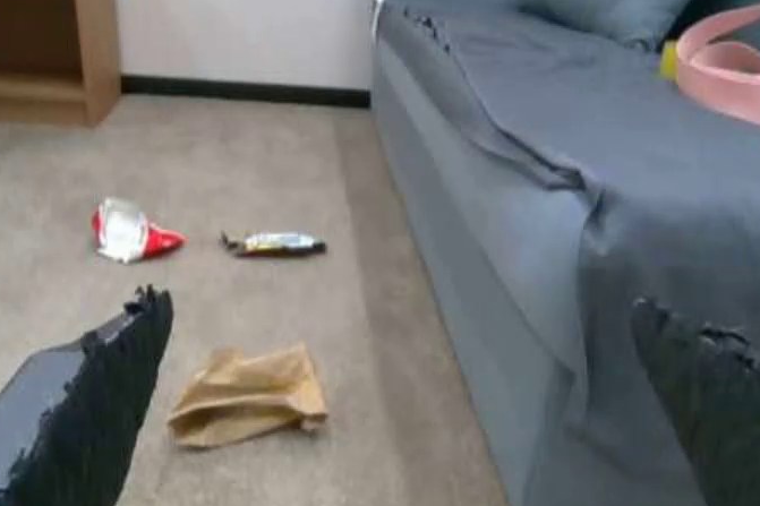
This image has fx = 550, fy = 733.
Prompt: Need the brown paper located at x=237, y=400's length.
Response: about 171 millimeters

